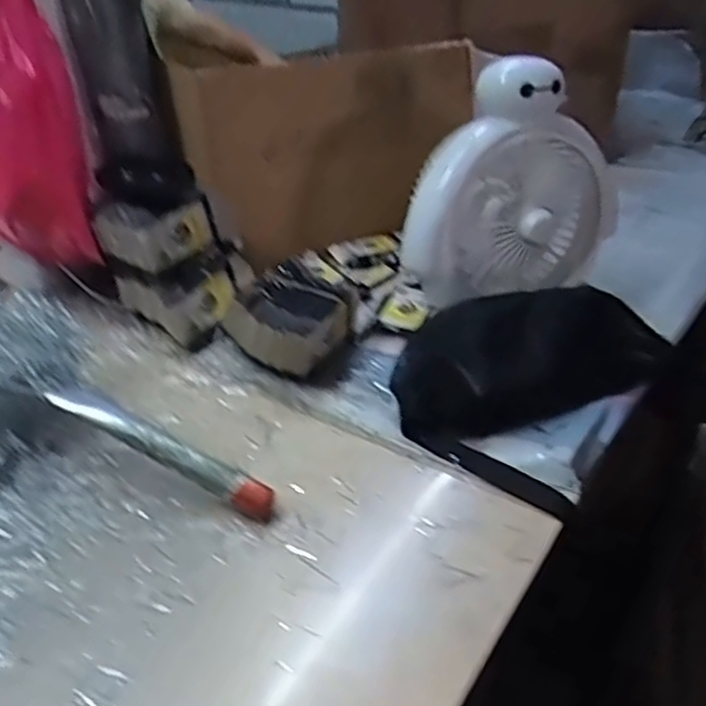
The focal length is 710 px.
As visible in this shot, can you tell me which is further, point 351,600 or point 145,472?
point 145,472

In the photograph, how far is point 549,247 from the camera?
0.81 metres

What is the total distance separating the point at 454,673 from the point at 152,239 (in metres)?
0.54

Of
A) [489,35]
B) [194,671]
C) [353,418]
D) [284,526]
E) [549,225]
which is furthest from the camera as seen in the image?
[489,35]

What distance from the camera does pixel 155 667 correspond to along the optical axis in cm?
47.0

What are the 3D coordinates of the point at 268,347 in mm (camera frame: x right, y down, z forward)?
(-83, -6, 704)

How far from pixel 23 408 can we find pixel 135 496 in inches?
4.79

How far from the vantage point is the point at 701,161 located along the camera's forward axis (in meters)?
1.19

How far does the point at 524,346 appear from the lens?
64.9cm

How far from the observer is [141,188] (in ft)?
2.56

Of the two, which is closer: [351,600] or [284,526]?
[351,600]

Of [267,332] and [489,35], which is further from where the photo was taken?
[489,35]

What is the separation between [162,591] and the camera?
0.52 metres

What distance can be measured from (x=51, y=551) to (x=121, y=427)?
0.11m

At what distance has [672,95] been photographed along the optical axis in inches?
59.00

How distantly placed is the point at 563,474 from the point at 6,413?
471 millimetres

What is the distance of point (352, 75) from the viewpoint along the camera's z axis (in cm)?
82.2

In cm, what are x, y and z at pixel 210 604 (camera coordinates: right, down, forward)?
(-10.2, 17.9, 50.7)

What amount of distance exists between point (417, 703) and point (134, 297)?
0.53 meters

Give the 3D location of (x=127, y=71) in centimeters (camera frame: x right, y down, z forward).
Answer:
(-24.4, -30.5, 76.9)

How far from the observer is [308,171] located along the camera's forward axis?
974 millimetres

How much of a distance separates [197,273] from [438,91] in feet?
1.16

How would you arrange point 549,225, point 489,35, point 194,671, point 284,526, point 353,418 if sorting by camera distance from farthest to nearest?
point 489,35 > point 549,225 > point 353,418 > point 284,526 > point 194,671
